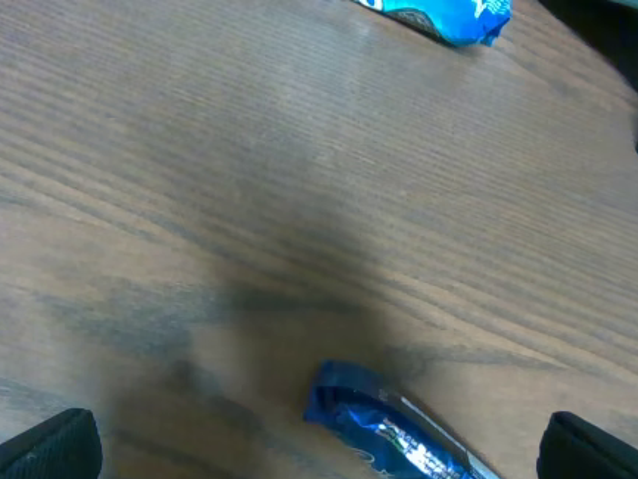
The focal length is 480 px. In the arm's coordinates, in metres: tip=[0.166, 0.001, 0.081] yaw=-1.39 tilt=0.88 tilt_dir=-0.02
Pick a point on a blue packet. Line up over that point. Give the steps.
Blue packet: pixel (430, 472)
Spot straight below the gripper: (251, 450)
Offset right in the picture ≈ 0.063 m
Offset up in the picture ≈ -0.006 m
Picture right, in the arm's axes = (cos(yaw), sin(yaw)) = (cos(-1.39), sin(-1.39)) = (0.180, -0.984)
Picture up, in the arm's axes = (-sin(yaw), cos(yaw)) = (0.984, 0.180)
Move = offset right * picture right + offset up * picture up = 0.063 * (0.180, -0.984) + (-0.006) * (0.984, 0.180) = (0.005, -0.063) m
Target = tip + move = (0.166, 0.001) + (0.005, -0.063) = (0.171, -0.062) m
Length of the move = sqrt(0.005^2 + (-0.063)^2) = 0.063 m
Lined up before the move (within 0.02 m)? 0.063 >= 0.02, so no
